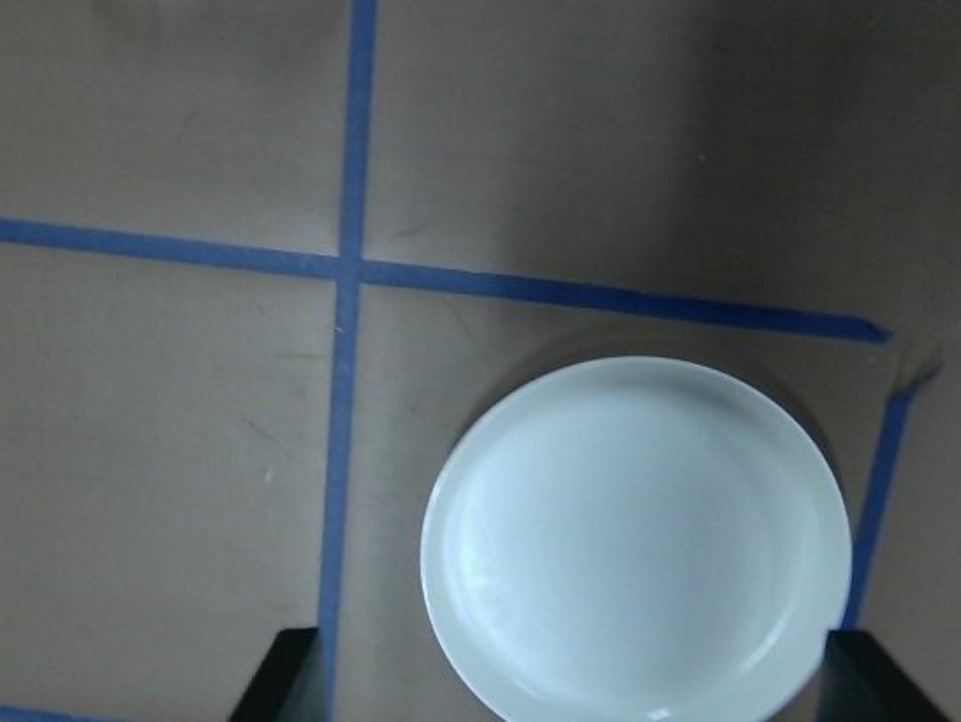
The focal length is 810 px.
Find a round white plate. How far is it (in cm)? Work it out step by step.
Location: (636, 546)
Edges: (421, 559), (849, 559)
Size in pixels = 849 - 421 = 428 px
True size ≈ 18.3 cm
Depth = focal length × true size / size in pixels = 810 × 18.3 / 428 = 34.6 cm
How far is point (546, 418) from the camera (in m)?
0.348
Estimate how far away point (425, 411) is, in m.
0.357
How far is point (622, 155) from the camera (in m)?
0.330
